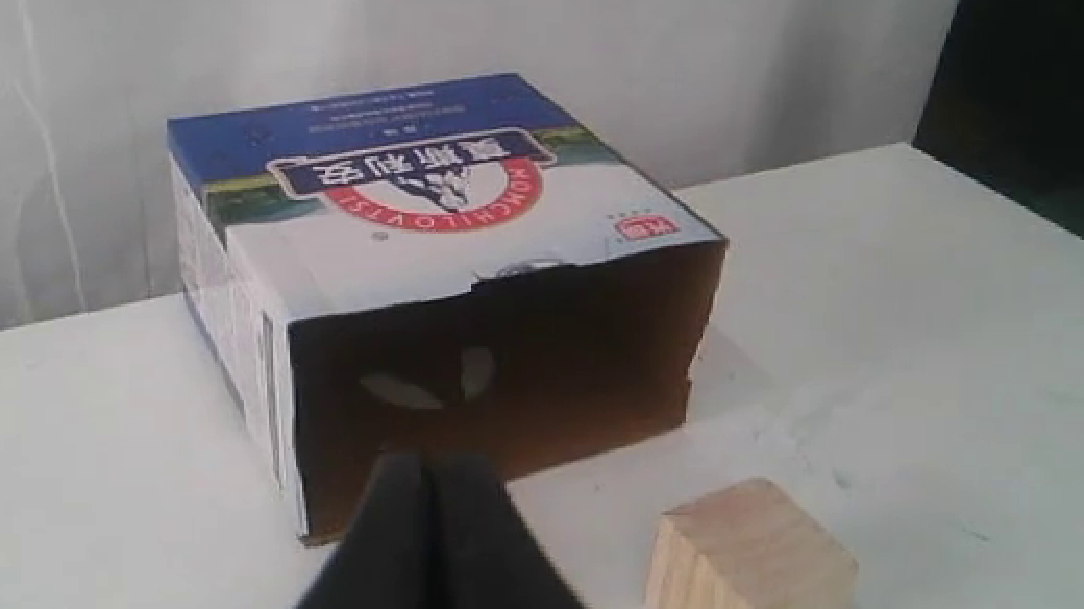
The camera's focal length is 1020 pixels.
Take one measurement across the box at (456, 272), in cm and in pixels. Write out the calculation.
Physical size ≈ 25.6 cm
Edges: (398, 89), (520, 475)
Apparent size = sqrt((520 - 398)^2 + (475 - 89)^2) = 405 px
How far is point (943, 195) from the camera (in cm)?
88.1
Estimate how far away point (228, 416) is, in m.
0.59
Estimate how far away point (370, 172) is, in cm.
56.6
